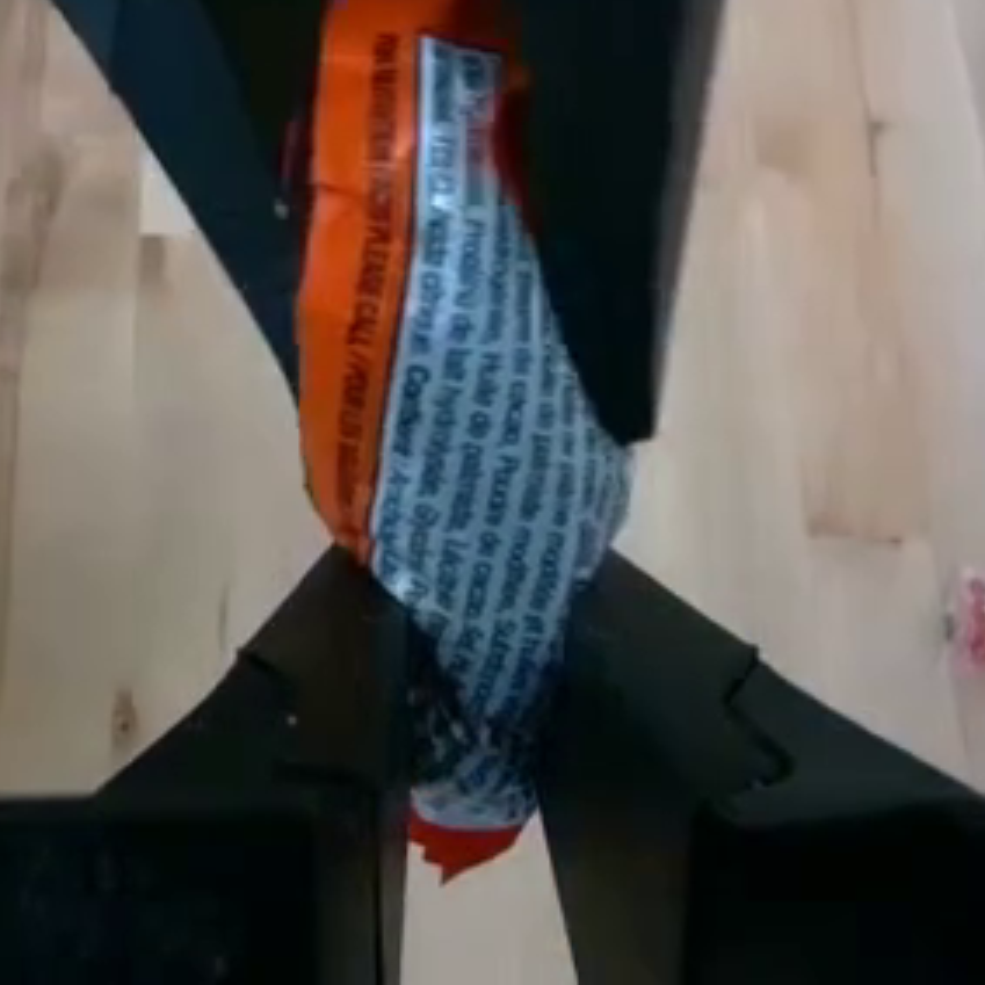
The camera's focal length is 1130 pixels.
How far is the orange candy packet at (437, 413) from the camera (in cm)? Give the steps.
True size ≈ 2.1 cm
Endpoints: (301, 448), (578, 378)
Apparent size = √((578 − 301)² + (448 − 378)²) = 286 px
Distance = focal length × true size ÷ apparent size = 1130 × 2.1 ÷ 286 = 8.3 cm
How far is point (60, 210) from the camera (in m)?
0.372
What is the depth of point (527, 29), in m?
0.073
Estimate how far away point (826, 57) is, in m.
0.424
